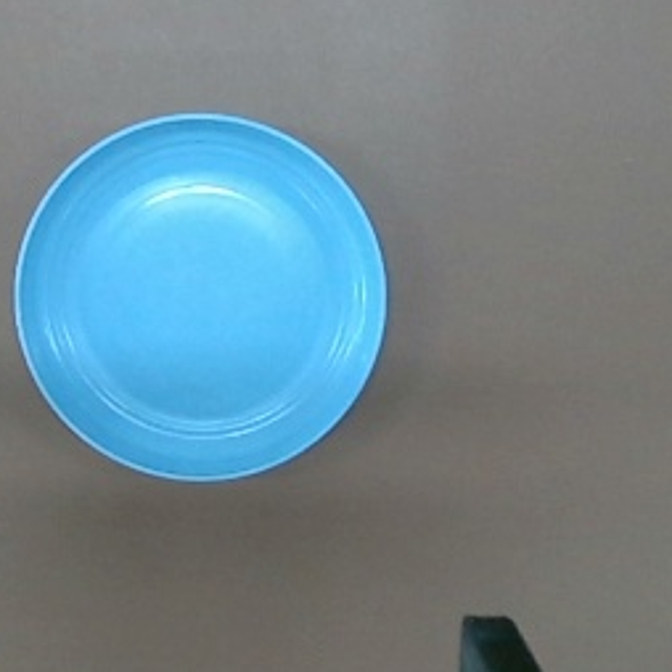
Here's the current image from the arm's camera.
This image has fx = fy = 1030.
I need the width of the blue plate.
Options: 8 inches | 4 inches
8 inches
